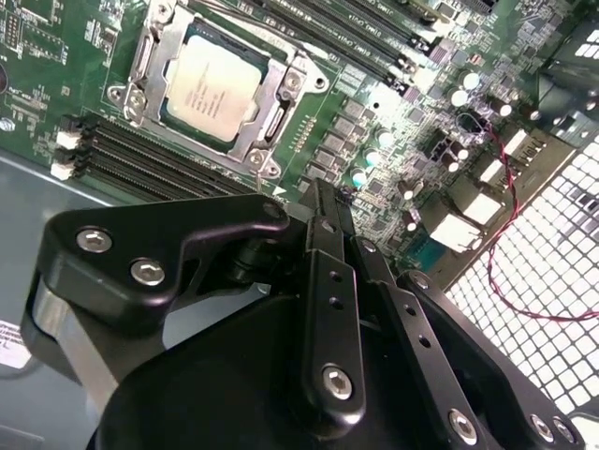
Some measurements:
Now determine: the cpu cover at (282, 70) or the point at (15, 157), which is farther from the camera?
The point at (15, 157)
Is the point at (92, 179) nearer the camera than the point at (554, 393), or is it the reverse?
The point at (554, 393)
Which of the point at (451, 205) and the point at (558, 348) is the camera farther from?
The point at (451, 205)
